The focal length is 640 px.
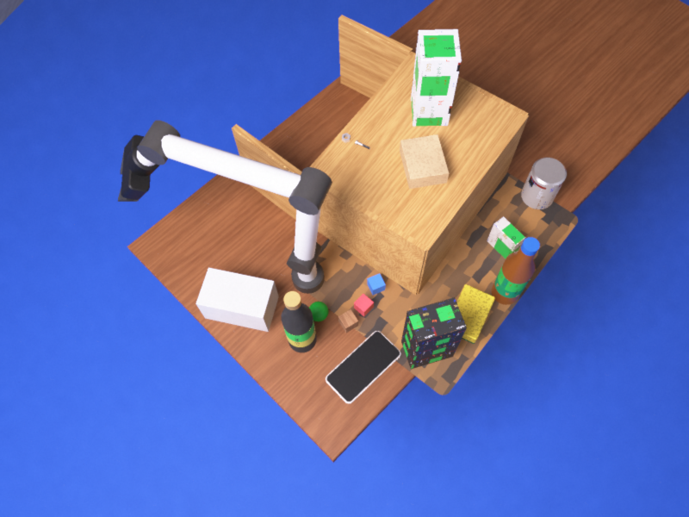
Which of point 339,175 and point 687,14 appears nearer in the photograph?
point 339,175

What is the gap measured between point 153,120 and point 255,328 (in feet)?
5.607

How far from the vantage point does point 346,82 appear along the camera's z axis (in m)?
1.612

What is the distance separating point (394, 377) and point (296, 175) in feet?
1.637

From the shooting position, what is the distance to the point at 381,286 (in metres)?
1.361

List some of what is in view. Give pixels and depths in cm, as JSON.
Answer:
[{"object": "box", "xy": [505, 238], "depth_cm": 135.4}, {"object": "ball", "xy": [319, 311], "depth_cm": 132.8}, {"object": "bottle", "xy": [515, 272], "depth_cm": 123.6}]

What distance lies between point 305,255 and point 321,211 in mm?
145

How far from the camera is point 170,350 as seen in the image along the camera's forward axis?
2.315 metres

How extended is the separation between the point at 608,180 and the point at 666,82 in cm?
100.8

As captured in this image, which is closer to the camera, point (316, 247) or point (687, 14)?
point (316, 247)

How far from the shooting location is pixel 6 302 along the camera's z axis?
2409 millimetres

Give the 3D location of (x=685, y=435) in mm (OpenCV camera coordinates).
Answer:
(1152, 597, 2152)

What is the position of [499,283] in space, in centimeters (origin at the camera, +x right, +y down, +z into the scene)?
(31.8, 5.1, 131.3)

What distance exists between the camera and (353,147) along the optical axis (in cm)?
128.5

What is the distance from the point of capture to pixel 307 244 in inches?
46.79

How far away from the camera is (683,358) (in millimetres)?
2264

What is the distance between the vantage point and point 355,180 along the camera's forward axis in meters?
1.252

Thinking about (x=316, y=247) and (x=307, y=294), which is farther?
(x=307, y=294)
